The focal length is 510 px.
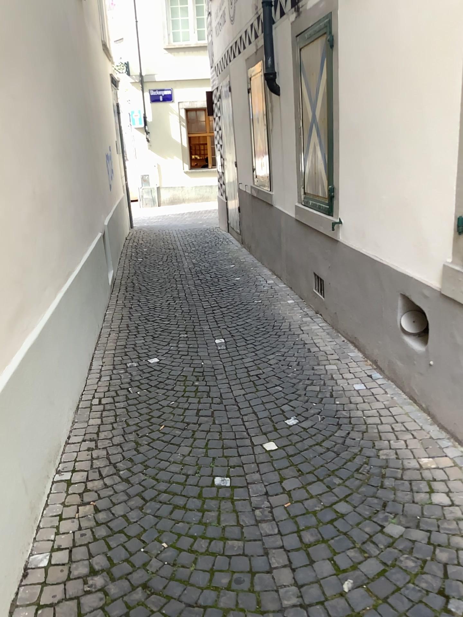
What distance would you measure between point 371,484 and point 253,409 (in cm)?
101

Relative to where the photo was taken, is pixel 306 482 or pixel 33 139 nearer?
pixel 306 482

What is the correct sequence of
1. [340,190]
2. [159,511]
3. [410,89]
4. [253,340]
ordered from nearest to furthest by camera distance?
[159,511], [410,89], [340,190], [253,340]

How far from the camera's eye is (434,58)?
2.52 metres

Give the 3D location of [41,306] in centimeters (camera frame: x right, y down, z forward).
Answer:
(-99, 2, 268)

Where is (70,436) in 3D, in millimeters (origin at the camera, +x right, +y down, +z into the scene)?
(-922, 773, 2939)

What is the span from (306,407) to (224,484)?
0.91 metres

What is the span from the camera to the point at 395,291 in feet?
10.7

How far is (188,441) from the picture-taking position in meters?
2.94

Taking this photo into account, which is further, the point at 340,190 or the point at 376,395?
the point at 340,190

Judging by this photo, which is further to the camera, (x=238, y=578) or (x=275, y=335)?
(x=275, y=335)

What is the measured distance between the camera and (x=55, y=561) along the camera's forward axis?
6.70ft

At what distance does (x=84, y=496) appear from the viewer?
2441 mm

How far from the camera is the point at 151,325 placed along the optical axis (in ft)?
16.0

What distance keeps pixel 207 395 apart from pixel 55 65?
264cm

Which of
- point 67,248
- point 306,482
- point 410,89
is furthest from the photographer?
point 67,248

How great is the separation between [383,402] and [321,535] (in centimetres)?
124

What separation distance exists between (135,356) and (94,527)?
1.99 metres

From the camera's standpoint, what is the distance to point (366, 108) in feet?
11.0

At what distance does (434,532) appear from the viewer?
2.10 metres

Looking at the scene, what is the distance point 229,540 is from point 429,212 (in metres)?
1.94

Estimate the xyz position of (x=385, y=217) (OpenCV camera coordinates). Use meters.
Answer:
(0.99, -0.54, 3.27)

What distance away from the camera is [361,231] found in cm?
370
